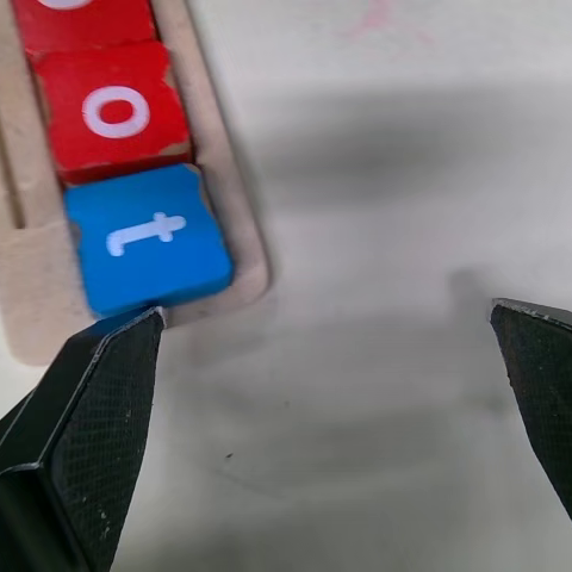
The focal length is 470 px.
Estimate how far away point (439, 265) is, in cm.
13.4
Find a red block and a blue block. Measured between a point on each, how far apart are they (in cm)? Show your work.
Red block: pixel (113, 101), depth: about 11.6 cm
Blue block: pixel (150, 247), depth: about 10.7 cm
Difference across the image: about 3.9 cm
Depth difference = 11.6 - 10.7 = 0.9 cm
Distance = sqrt(difference across the image^2 + depth difference^2) = sqrt(3.9^2 + 0.9^2) = 4.0 cm
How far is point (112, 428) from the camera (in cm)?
7.3
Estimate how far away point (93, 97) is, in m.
0.116
